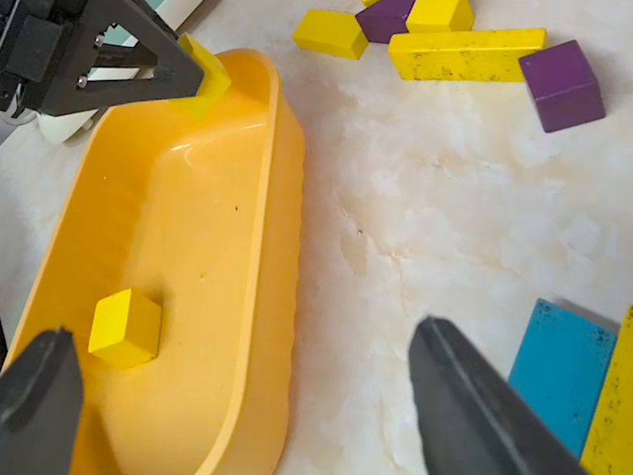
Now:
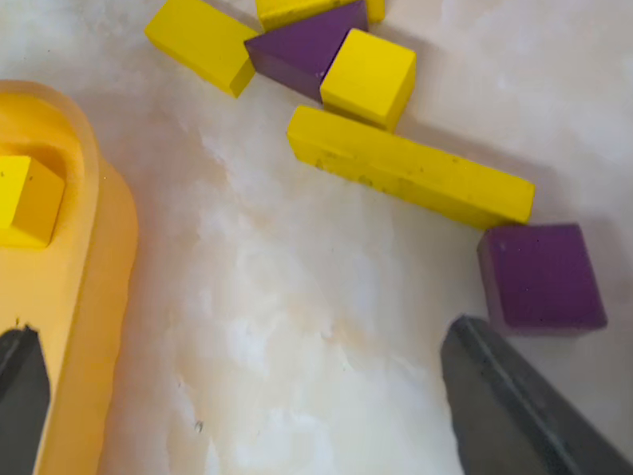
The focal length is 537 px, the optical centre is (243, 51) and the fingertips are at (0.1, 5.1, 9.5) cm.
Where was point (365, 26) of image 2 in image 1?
out of view
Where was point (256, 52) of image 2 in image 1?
[364, 20]
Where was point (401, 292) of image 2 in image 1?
[482, 129]
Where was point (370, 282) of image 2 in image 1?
[460, 129]
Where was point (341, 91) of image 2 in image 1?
[418, 20]
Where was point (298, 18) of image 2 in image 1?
out of view
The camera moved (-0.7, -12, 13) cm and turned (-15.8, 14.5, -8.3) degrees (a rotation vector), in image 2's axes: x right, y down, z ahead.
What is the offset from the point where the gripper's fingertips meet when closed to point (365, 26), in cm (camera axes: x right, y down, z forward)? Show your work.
Same point in image 1: out of view, so can't triangulate
Depth by eye ~ 24.6 cm
Right of the camera = (x - centre x) * depth / focal length = (365 - 243) * 24.6 / 537 = 5.6 cm
Down from the camera = (y - centre y) * depth / focal length = (26 - 51) * 24.6 / 537 = -1.1 cm
Offset = (right, down, depth) - fingertips = (5.6, -1.1, 24.6) - (0.1, 5.1, 9.5) = (5.5, -6.2, 15.1) cm
Is that point where the fingertips would close? no
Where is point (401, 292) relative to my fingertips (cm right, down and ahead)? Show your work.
Same point in image 1: (482, 129)
Lens distortion: small
Without the rotation = (482, 129) rotated by (15.8, -14.5, 8.3) degrees = (329, 1)
Shift in y = 1 - 292 = -291 px
Pixels from centre = 1 - 51 = -50 px
Depth = (focal length * move down - pixels from centre * move ahead) / shift = (537 * (-12) - (-50) * 13) / (-291) = (-6444 - (-650)) / (-291) = -5794 / (-291) = 19.9 cm
Right of the camera ~ 5.9 cm
Down from the camera ~ 8.4 cm
Offset = (right, down, depth) - fingertips = (5.9, 8.4, 19.9) - (0.1, 5.1, 9.5) = (5.8, 3.3, 10.4) cm
Is that point where the fingertips would close? no
